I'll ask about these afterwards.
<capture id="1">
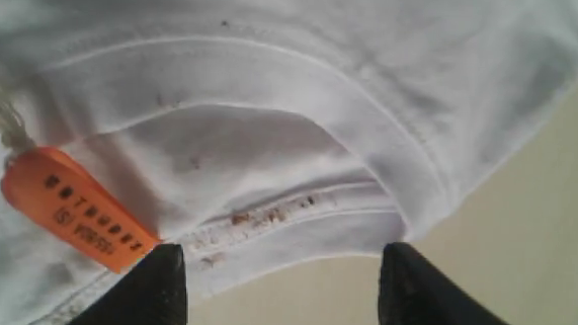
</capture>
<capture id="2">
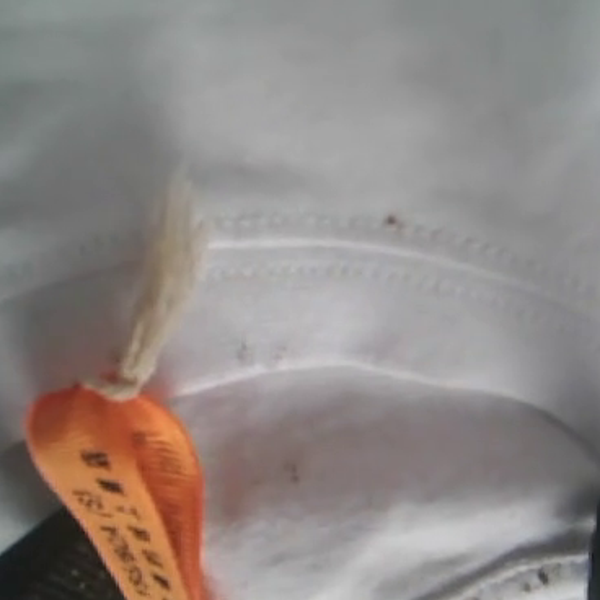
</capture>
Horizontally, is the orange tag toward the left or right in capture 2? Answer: Left
